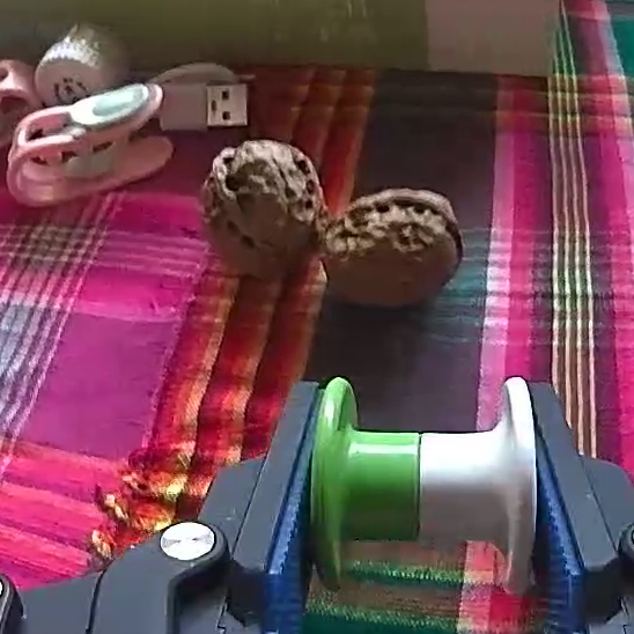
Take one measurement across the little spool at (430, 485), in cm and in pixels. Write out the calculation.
Physical size ~ 3.0 cm
Edge pixels: (311, 485), (535, 485)
Size in pixels = 535 - 311 = 224 px
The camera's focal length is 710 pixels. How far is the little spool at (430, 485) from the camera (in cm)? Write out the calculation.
Depth = focal length * physical size / size in pixels = 710 * 3.0 / 224 = 9.5 cm
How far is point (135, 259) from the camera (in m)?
0.170
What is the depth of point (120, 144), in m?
0.184
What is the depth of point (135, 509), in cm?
12.5
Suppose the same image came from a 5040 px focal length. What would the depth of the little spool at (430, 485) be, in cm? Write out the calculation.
Depth = focal length * physical size / size in pixels = 5040 * 3.0 / 224 = 67.5 cm
